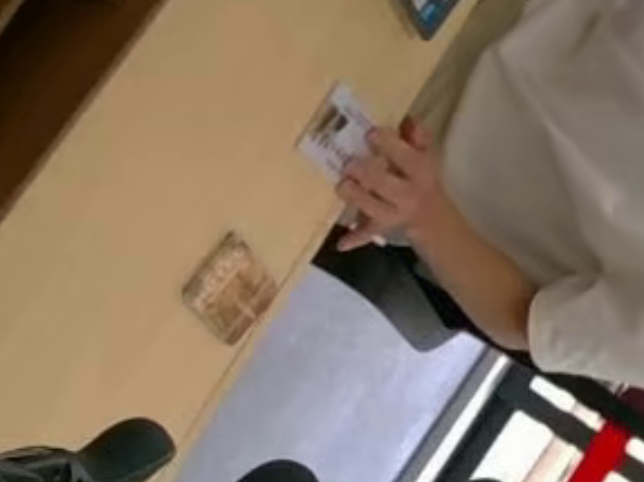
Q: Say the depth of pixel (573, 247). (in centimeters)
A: 96.6 centimetres
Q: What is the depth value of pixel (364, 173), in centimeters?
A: 69.8 centimetres
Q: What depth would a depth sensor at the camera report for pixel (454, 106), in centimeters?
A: 101.5 centimetres
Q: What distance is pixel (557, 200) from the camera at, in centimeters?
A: 96.9 centimetres
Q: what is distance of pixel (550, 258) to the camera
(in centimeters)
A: 98.4 centimetres
